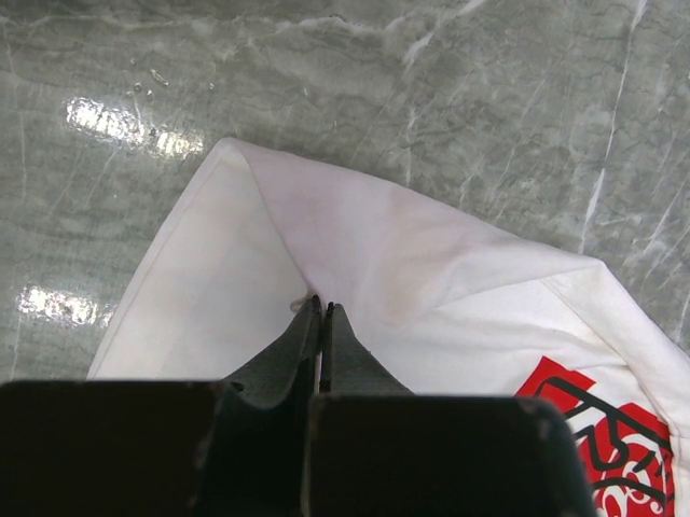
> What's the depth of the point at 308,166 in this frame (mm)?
about 201 mm
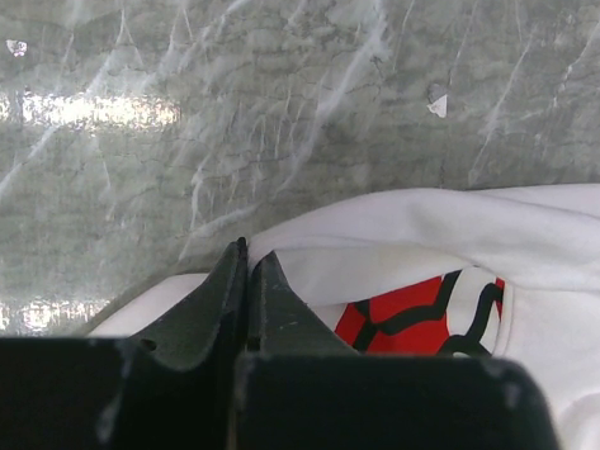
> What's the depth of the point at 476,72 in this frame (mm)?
about 222 mm
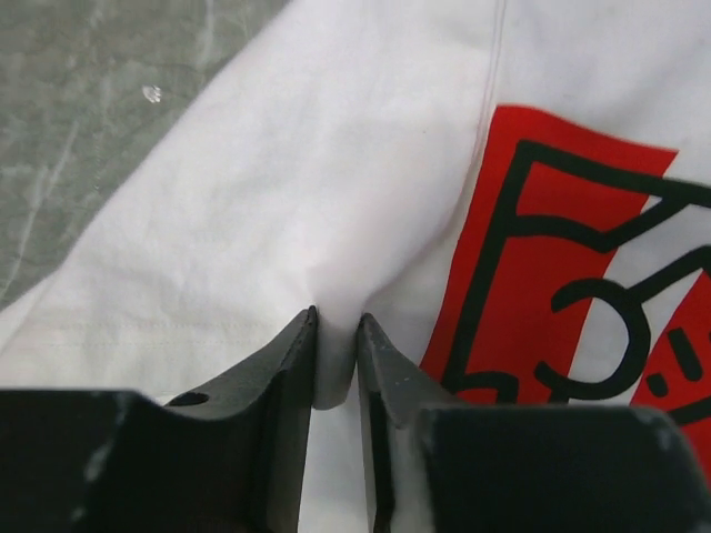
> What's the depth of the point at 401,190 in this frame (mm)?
about 157 mm
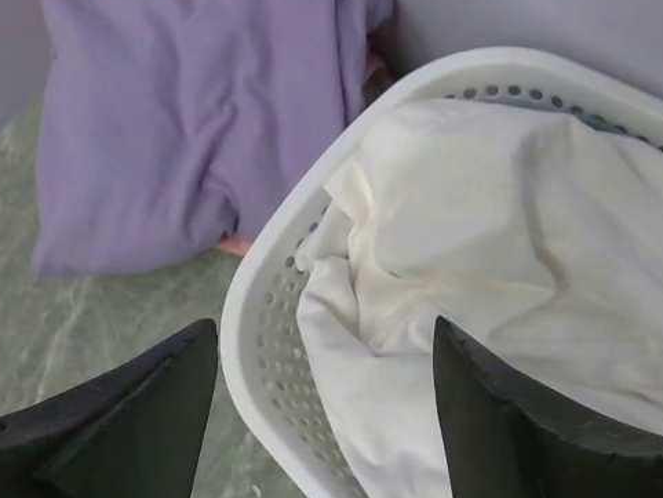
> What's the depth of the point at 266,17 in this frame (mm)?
about 332 mm
